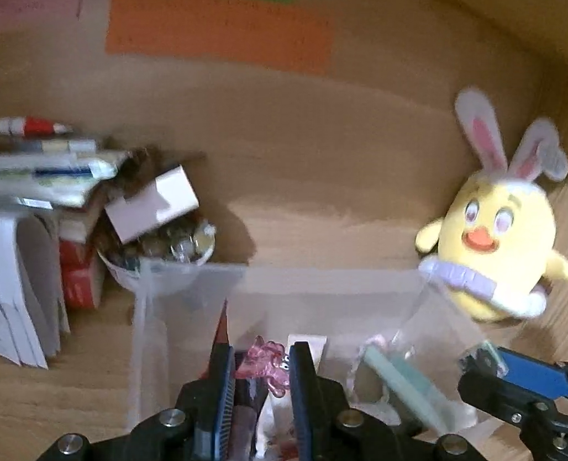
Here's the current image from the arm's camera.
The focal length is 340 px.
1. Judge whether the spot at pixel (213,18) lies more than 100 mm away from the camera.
yes
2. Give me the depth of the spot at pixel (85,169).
20.0 cm
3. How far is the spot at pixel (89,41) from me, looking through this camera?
23.4 cm
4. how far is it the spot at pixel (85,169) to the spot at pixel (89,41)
14.1 cm
